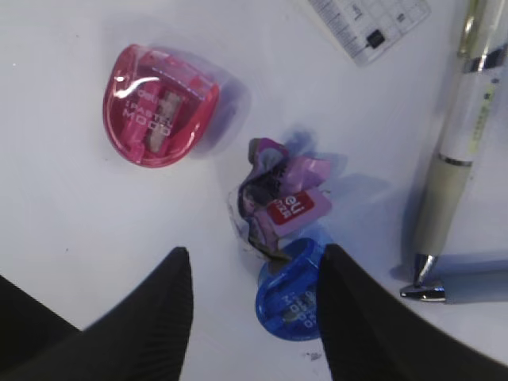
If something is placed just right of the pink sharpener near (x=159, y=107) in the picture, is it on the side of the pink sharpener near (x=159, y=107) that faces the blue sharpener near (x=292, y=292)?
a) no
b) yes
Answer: b
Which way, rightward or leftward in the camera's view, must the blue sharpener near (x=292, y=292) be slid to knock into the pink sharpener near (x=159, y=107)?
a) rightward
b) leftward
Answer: b
